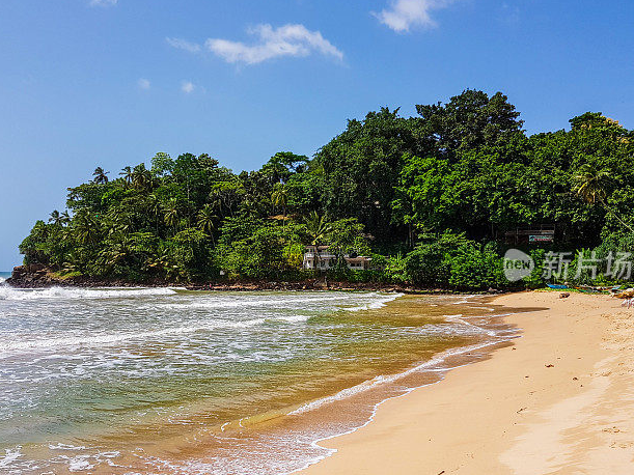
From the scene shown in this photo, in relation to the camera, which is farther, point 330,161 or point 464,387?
point 330,161

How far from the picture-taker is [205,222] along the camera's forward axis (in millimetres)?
61512

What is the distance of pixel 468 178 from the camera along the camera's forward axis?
4501 cm

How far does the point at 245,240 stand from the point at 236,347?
1656 inches

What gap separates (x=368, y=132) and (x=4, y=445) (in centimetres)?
5230

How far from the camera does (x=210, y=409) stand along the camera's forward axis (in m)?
7.34

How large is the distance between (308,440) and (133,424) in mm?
2619

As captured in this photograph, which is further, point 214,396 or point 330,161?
point 330,161

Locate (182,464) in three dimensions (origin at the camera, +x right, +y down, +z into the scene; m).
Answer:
(-1.53, 2.56, 5.17)

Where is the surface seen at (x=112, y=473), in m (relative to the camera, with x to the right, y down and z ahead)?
(-2.20, 2.54, 4.92)

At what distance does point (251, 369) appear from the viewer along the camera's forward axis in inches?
404

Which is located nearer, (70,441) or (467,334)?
(70,441)

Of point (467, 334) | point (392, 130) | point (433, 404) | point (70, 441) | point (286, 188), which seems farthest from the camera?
point (286, 188)

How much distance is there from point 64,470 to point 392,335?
11946 millimetres

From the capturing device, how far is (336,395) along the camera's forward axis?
8185 mm

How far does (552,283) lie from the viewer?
38.1 meters

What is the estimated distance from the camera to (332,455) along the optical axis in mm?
5253

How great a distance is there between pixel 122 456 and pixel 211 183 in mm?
65251

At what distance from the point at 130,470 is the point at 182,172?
66.8m

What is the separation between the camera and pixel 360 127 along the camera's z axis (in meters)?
57.3

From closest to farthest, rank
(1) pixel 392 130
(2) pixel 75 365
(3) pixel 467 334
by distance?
(2) pixel 75 365
(3) pixel 467 334
(1) pixel 392 130

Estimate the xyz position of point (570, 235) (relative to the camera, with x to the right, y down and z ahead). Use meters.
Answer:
(23.05, -0.11, 42.75)

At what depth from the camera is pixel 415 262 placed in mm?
44248
